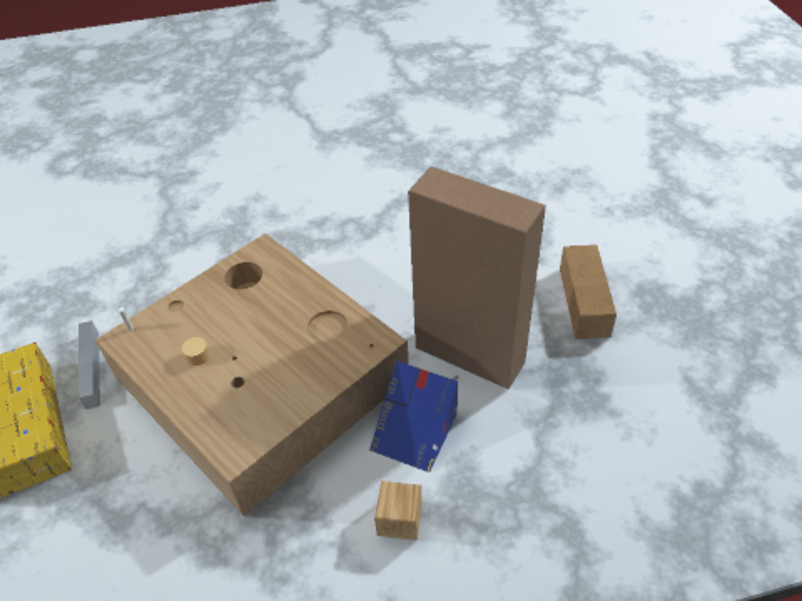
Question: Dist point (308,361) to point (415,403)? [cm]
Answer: 10.6

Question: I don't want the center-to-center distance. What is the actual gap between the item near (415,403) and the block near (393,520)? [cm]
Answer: 3.0

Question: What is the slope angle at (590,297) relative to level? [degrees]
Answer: 0

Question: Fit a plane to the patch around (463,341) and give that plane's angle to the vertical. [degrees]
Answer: 0

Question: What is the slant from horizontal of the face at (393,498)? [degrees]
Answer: 0

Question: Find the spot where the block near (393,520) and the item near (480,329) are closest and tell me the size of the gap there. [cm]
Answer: 14.6

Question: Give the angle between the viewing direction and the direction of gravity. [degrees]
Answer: 42

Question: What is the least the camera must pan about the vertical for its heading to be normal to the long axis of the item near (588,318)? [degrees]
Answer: 89

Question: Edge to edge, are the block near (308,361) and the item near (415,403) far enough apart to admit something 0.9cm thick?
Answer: No.

